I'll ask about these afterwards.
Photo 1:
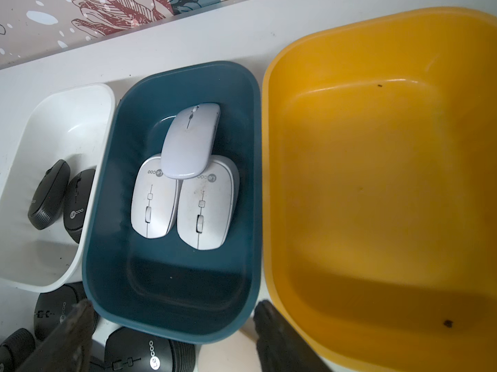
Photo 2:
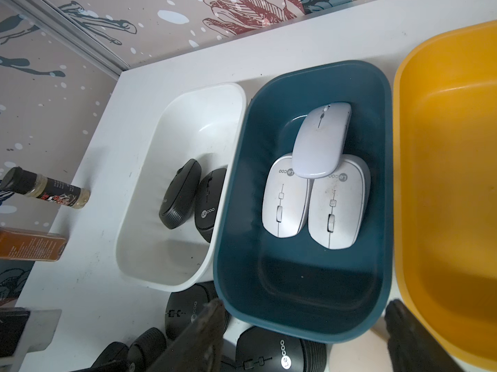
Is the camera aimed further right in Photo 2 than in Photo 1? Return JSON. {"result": "no"}
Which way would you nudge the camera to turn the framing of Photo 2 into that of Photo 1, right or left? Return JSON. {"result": "right"}
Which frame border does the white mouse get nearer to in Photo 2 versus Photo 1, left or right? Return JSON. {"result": "right"}
